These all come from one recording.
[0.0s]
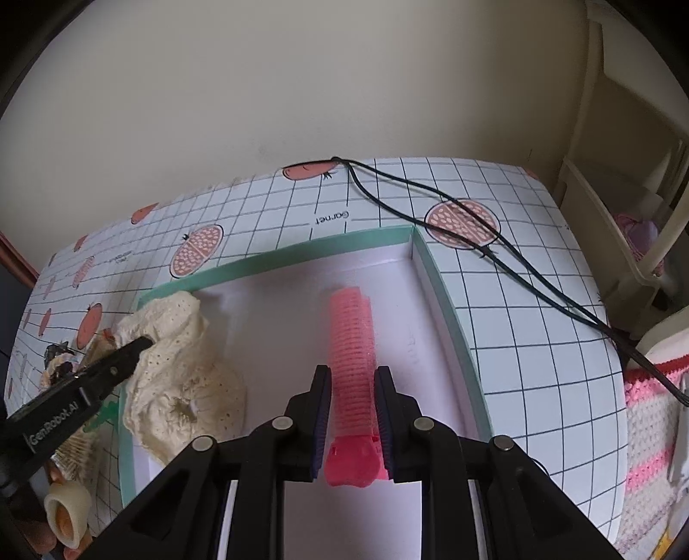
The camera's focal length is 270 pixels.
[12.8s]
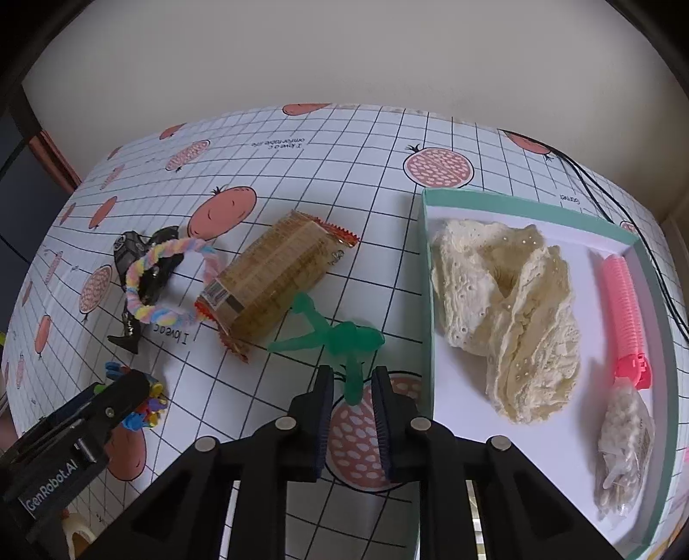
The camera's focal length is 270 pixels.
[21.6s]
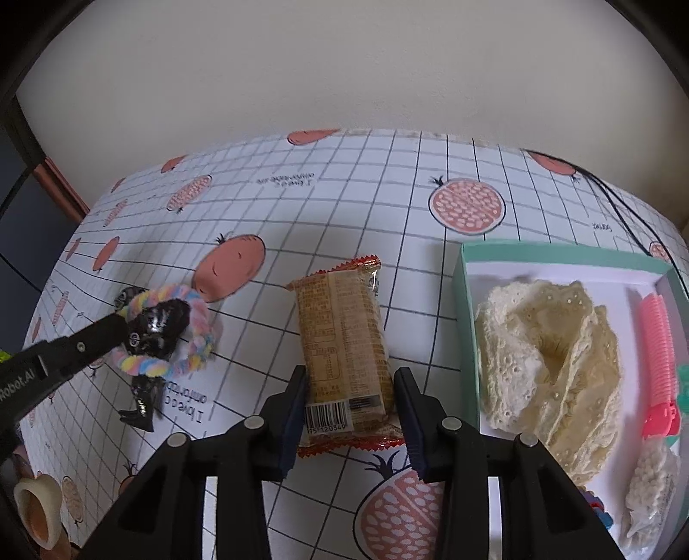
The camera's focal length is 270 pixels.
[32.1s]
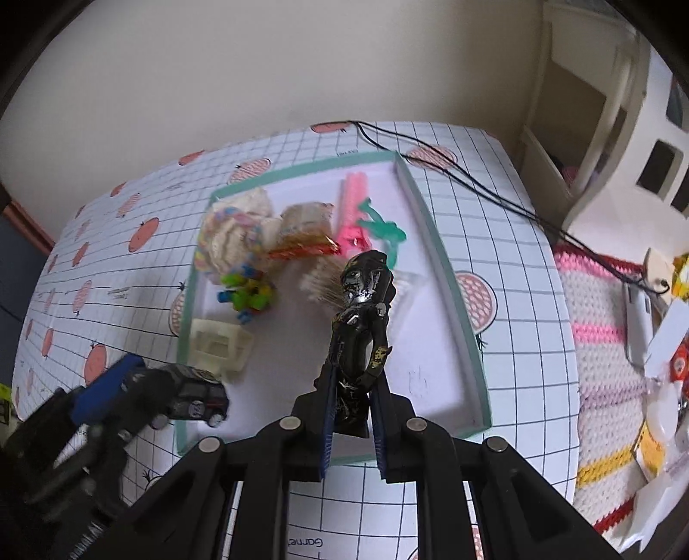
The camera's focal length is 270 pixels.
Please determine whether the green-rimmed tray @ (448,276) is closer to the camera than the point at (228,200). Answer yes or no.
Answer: yes
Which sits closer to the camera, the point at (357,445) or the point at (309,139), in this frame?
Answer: It looks like the point at (357,445) is nearer.
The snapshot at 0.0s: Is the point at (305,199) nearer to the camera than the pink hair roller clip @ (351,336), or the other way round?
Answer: Going with the pink hair roller clip @ (351,336).
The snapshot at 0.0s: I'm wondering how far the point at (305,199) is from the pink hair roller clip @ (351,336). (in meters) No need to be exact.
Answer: About 0.17 metres, straight-line.
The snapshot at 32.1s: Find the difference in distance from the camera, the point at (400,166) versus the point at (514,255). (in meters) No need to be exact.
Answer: It's 0.04 metres farther away.
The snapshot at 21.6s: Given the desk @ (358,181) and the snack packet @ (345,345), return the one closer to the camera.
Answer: It looks like the snack packet is nearer.
